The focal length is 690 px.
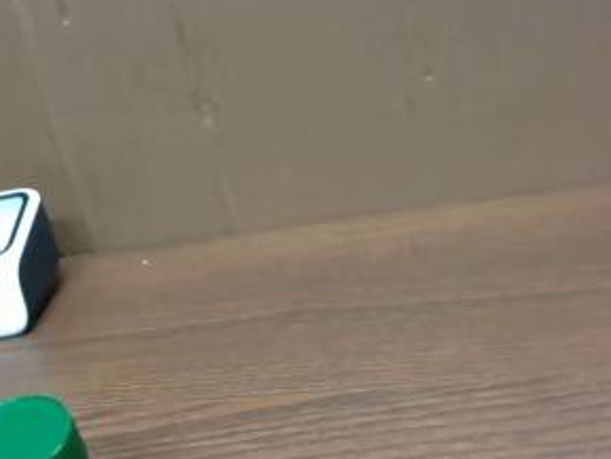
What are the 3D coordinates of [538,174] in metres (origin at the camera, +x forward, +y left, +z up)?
(0.609, -0.196, 0.046)

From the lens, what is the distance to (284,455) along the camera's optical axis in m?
0.364

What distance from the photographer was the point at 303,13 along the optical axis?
1.868 ft

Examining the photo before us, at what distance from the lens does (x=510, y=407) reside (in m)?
0.372

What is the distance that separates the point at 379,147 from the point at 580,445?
1.086 ft

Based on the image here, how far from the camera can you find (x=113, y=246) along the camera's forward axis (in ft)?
2.236

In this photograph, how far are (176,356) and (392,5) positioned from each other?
12.66 inches

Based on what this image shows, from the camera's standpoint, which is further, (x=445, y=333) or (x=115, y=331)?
(x=115, y=331)

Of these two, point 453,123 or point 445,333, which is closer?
point 445,333

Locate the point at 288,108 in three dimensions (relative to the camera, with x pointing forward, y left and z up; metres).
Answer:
(0.604, 0.016, 0.104)

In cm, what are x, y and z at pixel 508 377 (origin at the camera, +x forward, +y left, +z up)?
(39.4, -11.3, -8.4)

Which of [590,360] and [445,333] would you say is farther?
[445,333]

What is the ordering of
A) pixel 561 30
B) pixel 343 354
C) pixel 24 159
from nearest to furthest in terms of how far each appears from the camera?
pixel 343 354, pixel 561 30, pixel 24 159

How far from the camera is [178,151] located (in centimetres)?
62.9

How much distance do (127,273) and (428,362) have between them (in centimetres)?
30.9

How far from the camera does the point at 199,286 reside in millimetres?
566

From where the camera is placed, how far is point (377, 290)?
0.507m

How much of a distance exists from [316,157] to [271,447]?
310 millimetres

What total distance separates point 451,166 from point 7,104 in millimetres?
410

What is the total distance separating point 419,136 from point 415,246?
0.103m

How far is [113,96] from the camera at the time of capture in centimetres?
61.1

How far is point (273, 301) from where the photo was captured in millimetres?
521

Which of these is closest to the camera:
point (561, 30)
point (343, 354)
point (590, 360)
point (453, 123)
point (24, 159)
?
point (590, 360)
